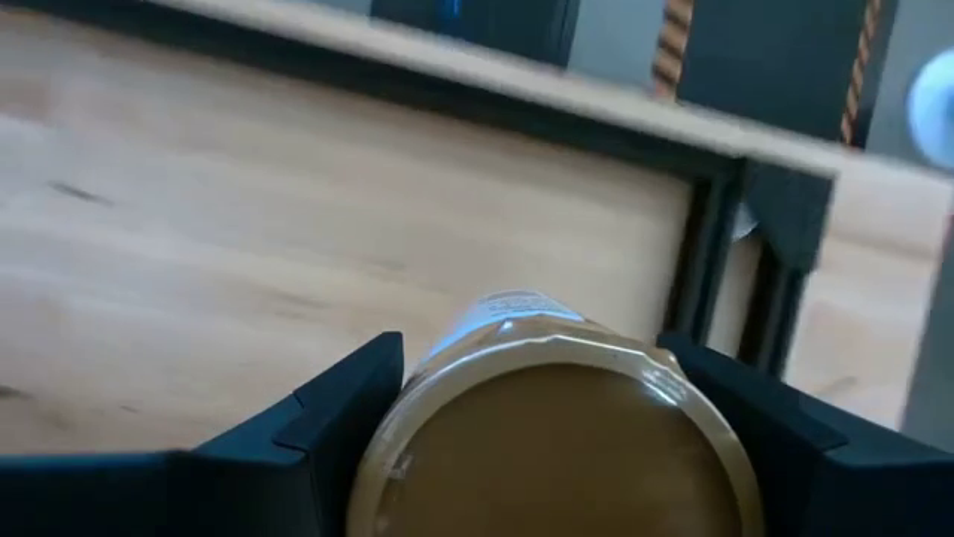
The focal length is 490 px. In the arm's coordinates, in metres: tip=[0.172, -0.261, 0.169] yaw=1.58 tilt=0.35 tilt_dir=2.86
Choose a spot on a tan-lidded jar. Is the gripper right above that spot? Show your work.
Tan-lidded jar: at (559, 433)
Spot straight below the gripper: (533, 354)
Offset right in the image ~ -0.005 m, ignoring height (the point only appears right of the landing spot because of the viewpoint)
Offset up in the image ~ -0.003 m
Image right, in the arm's axes = (cos(yaw), sin(yaw)) = (cos(1.58), sin(1.58)) = (-0.009, 1.000)
Image up, in the arm's axes = (-sin(yaw), cos(yaw)) = (-1.000, -0.009)
Move = offset right * image right + offset up * image up = -0.005 * (-0.009, 1.000) + (-0.003) * (-1.000, -0.009) = (0.003, -0.005) m
New position = tip + move = (0.172, -0.261) + (0.003, -0.005) = (0.175, -0.266) m
Length of the move = sqrt(0.003**2 + (-0.005)**2) = 0.006 m
Lined up (within 0.02 m)? 0.006 < 0.02, so yes
